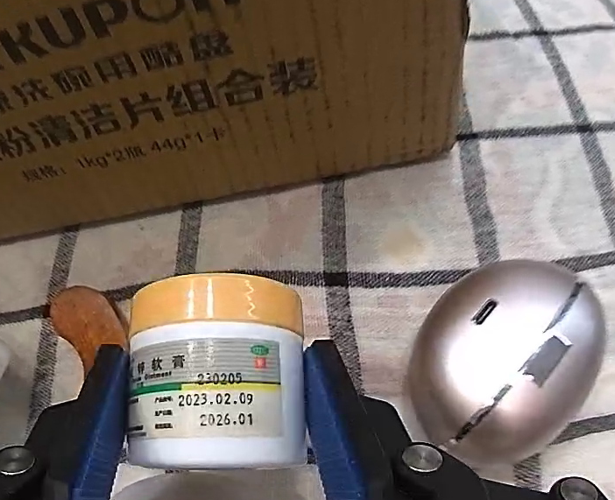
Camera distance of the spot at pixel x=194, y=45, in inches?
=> 5.1 in
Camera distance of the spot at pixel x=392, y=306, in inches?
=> 6.6 in
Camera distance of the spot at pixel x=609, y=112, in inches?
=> 7.7 in
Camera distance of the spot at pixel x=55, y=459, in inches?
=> 2.9 in
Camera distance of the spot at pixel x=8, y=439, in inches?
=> 6.2 in
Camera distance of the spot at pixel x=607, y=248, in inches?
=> 6.6 in
